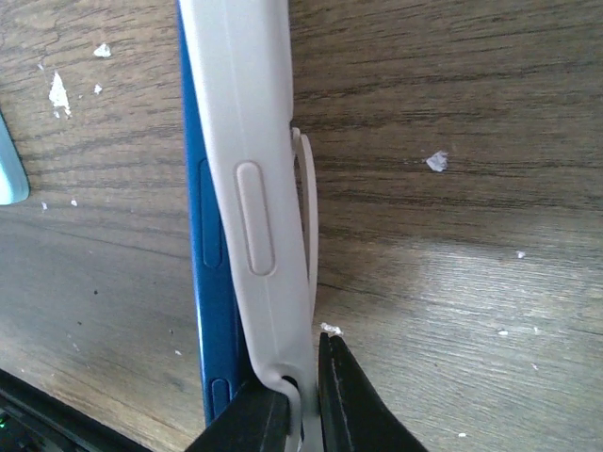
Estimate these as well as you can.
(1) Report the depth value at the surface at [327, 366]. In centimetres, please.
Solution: Around 7.4 cm.
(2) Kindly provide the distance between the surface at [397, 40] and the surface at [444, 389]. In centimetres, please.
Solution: roughly 11.7 cm
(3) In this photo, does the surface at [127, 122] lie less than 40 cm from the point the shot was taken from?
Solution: yes
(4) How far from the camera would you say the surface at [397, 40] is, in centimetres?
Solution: I'd estimate 9.9 cm.
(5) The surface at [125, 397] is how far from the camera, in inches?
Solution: Somewhere near 10.4 in.
